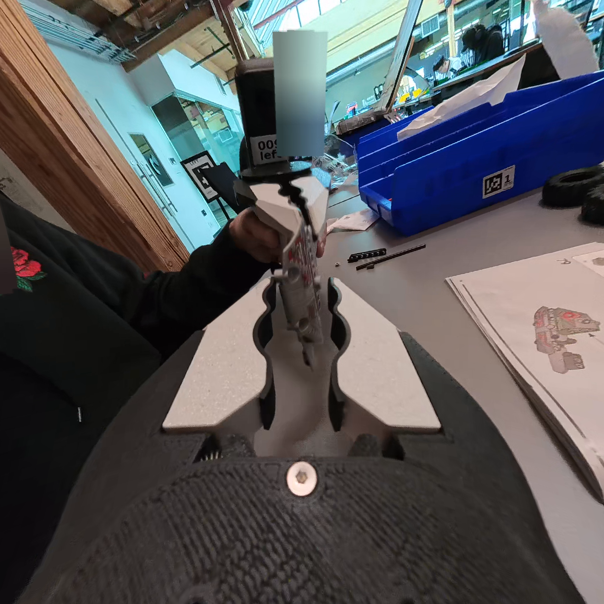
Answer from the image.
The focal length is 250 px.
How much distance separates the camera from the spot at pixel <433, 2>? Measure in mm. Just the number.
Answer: 4242
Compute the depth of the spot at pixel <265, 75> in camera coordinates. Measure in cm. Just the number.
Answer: 21.2
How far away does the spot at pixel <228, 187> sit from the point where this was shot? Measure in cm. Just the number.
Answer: 138.9
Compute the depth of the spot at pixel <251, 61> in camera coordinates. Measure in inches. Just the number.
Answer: 8.4
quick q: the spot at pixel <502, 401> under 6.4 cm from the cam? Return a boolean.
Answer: False
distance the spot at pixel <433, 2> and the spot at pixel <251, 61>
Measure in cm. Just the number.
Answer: 665.7
